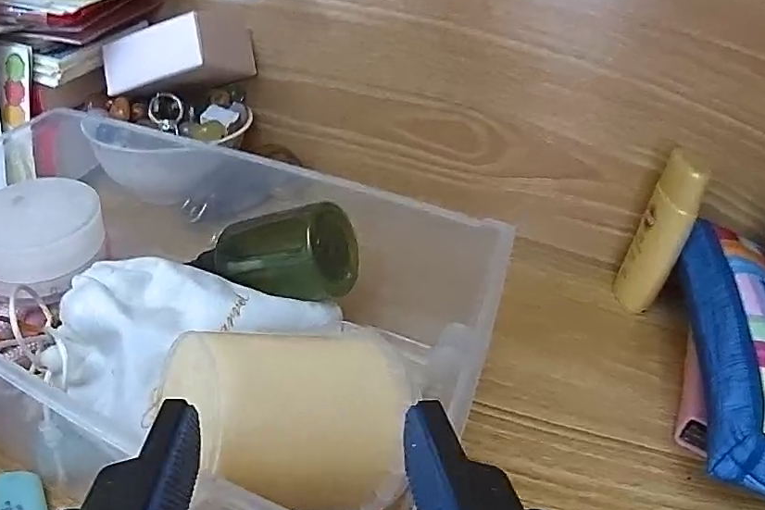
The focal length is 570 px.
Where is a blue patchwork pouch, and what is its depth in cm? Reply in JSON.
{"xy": [761, 366], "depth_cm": 19.1}
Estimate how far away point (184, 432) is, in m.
0.10
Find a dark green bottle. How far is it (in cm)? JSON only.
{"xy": [298, 250], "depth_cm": 23.3}
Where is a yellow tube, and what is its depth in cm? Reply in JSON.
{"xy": [659, 231], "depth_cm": 28.1}
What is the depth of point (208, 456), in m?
0.14
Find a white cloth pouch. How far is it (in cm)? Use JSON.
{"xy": [159, 319], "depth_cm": 19.9}
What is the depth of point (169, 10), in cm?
36.7
